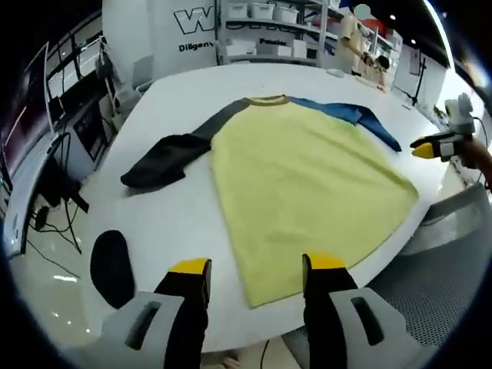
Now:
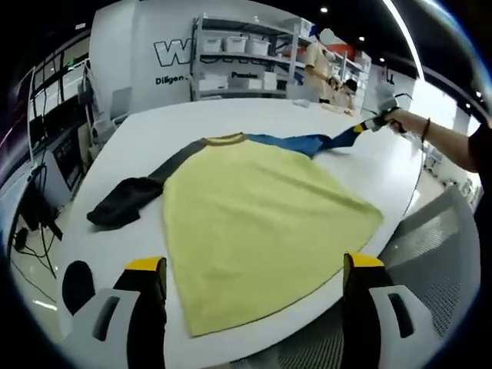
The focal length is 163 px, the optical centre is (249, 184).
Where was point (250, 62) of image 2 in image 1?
[279, 29]
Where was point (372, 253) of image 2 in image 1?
[409, 228]
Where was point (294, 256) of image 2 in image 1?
[350, 221]
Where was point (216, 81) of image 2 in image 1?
[244, 46]
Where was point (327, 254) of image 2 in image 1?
[376, 222]
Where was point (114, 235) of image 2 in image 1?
[155, 197]
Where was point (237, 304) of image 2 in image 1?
[299, 269]
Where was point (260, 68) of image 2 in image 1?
[289, 36]
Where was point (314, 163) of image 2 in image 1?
[358, 132]
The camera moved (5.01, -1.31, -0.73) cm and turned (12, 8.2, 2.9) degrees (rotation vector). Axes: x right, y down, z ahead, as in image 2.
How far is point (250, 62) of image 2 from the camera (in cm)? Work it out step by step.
Match in image 1: (279, 29)
Lens distortion: too large to triangulate
Estimated depth ~ 231.6 cm
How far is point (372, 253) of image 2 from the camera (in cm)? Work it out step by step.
Match in image 1: (409, 228)
Lens distortion: too large to triangulate
Estimated depth ~ 18.9 cm
